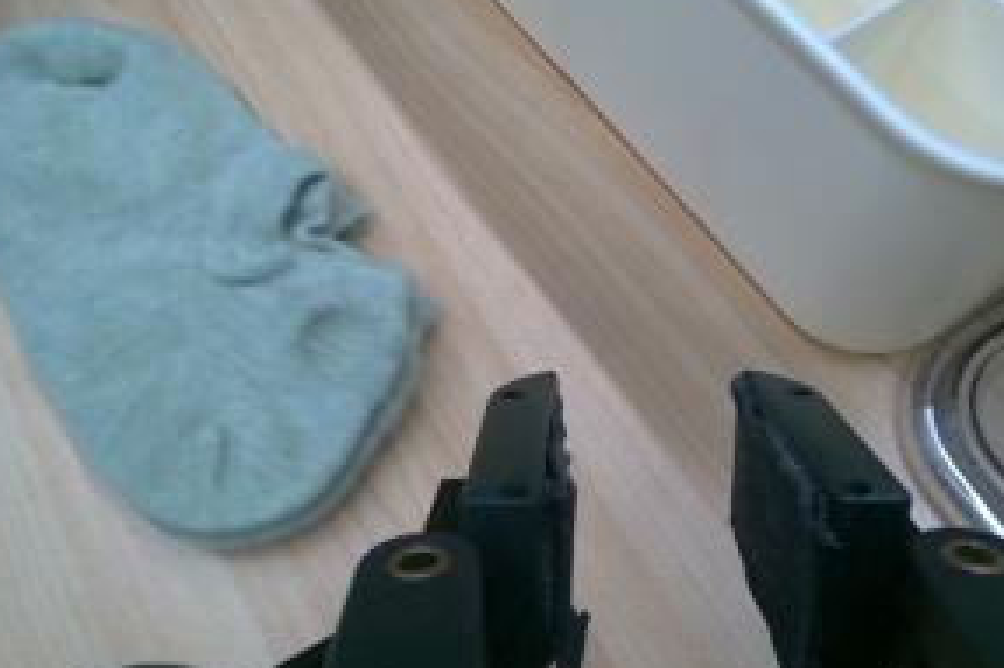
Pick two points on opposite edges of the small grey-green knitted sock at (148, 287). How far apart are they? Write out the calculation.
Actual size ≈ 8.2 cm
Endpoints: (45, 391), (288, 149)
Apparent size = sqrt((288 - 45)^2 + (391 - 149)^2) = 343 px
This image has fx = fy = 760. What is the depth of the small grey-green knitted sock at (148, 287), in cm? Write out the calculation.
Distance = focal length * actual size / apparent size = 760 * 8.2 / 343 = 18.2 cm
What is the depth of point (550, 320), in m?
0.185
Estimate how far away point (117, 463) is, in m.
0.167
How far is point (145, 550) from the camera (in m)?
0.166
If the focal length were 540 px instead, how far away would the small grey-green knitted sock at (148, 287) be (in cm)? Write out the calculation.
Distance = focal length * actual size / apparent size = 540 * 8.2 / 343 = 12.9 cm
